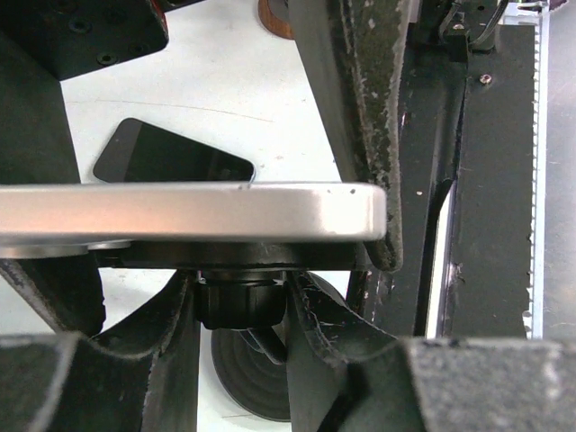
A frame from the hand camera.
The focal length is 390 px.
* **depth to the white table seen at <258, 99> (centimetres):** 38.0
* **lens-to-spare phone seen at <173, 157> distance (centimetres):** 35.4
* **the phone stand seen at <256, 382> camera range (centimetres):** 28.2
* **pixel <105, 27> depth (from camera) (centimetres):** 10.1
